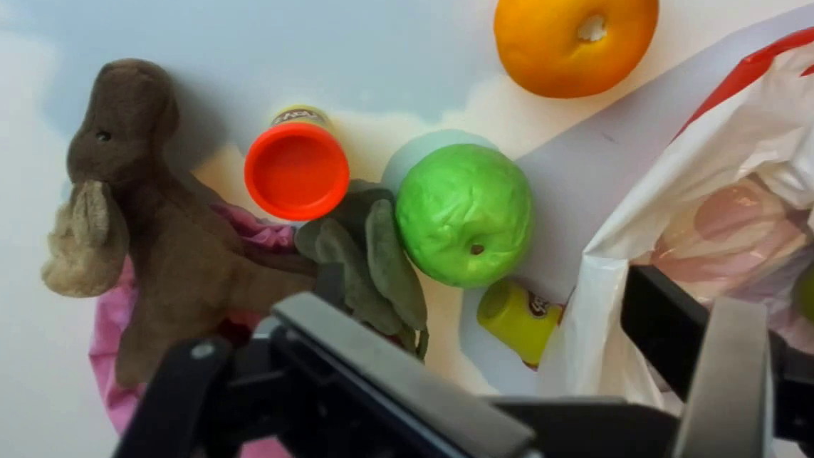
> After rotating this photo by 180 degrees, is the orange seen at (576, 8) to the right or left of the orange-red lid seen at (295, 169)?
left
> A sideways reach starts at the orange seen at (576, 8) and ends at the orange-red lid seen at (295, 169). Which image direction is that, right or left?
left
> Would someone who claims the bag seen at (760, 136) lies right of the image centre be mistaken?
no
